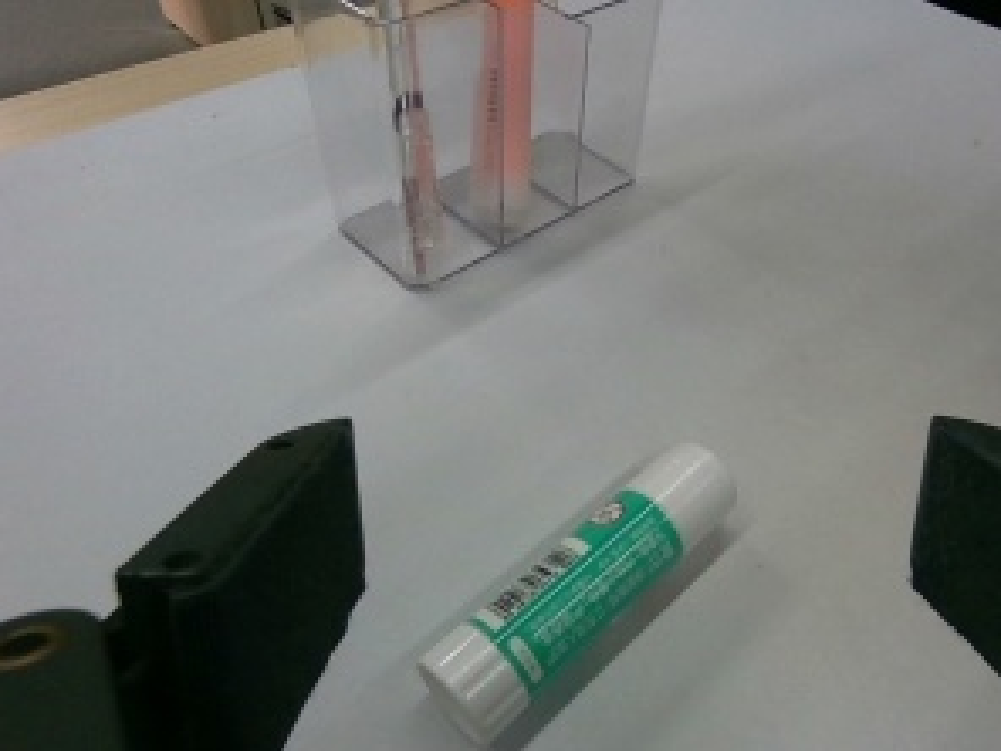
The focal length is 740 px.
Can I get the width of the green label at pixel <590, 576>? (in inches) Something like 0.9 in.
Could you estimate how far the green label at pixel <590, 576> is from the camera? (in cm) Estimated at 18.3 cm.
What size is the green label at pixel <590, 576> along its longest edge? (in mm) 54 mm.
